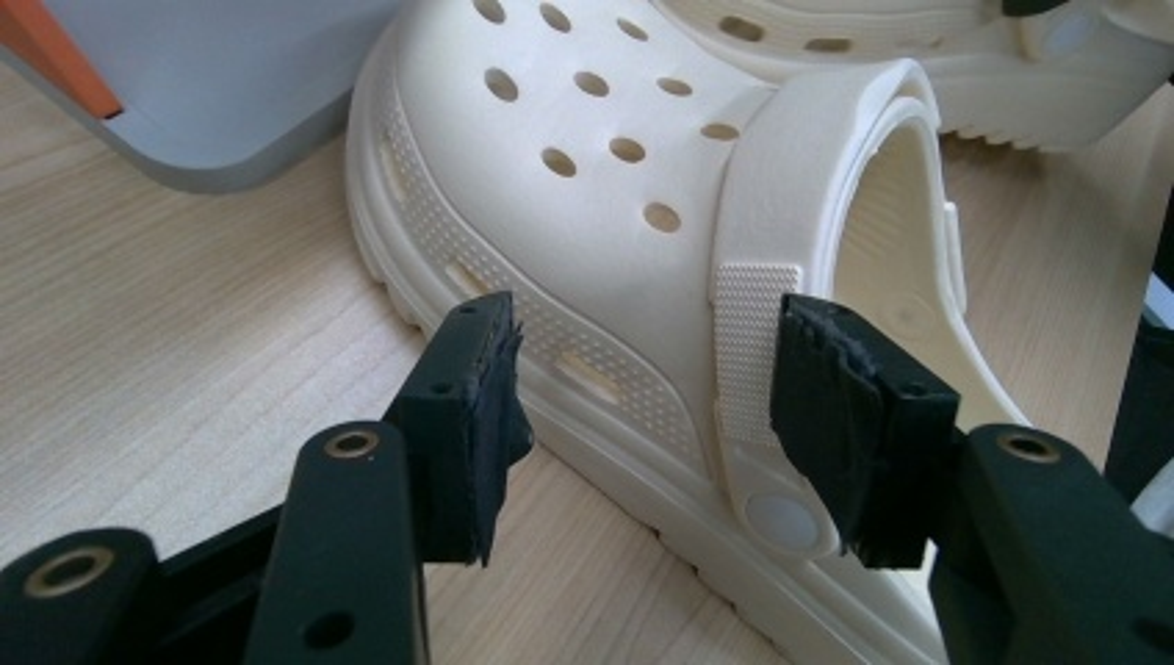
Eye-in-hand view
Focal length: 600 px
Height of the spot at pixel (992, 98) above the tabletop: 3.7 centimeters.
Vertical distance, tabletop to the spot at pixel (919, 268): 6.4 centimeters.
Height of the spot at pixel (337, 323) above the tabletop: 0.0 centimeters.
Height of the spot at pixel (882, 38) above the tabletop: 4.0 centimeters.
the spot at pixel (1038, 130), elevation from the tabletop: 3.2 centimeters.
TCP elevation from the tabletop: 7.6 centimeters.
